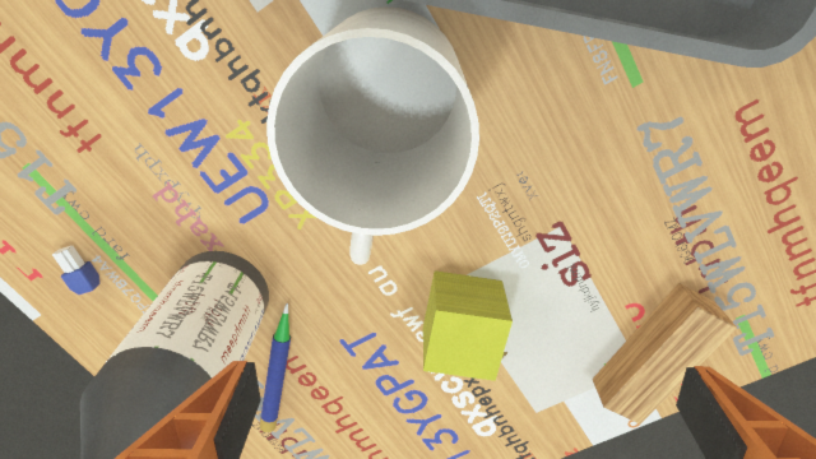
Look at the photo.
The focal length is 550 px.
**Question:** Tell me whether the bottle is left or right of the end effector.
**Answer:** Left, I think.

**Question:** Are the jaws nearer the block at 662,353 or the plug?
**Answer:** It's the block.

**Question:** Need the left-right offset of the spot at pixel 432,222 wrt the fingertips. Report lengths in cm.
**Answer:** Roughly 0.2 cm to the left.

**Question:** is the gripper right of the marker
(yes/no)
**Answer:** Yes

